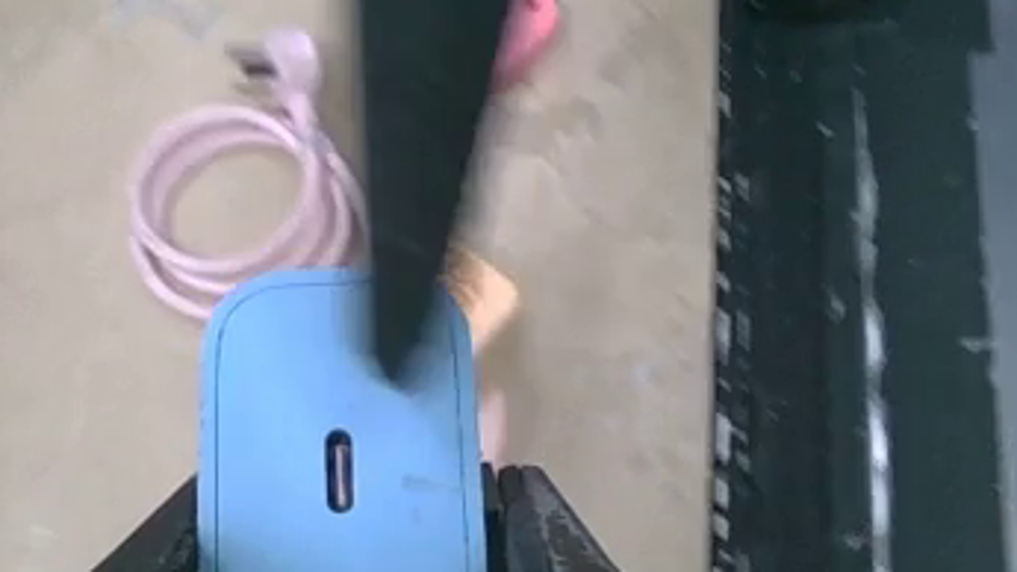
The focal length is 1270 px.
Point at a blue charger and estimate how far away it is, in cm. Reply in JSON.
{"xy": [343, 470], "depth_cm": 12.3}
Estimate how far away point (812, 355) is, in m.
0.521
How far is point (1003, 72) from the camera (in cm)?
56.9
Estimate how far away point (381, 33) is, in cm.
9.9
